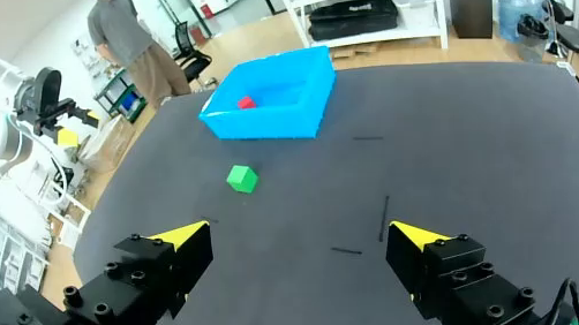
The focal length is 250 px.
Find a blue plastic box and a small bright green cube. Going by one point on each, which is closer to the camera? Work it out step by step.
Blue plastic box: pixel (264, 122), depth ≈ 38.7 cm
Small bright green cube: pixel (242, 178), depth ≈ 34.7 cm
Compare the depths: 34.7 < 38.7
Closer: small bright green cube
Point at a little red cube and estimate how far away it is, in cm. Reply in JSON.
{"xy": [248, 101], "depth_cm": 46.7}
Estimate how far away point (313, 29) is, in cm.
180.1
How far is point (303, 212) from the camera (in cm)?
30.6
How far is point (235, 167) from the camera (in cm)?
36.6
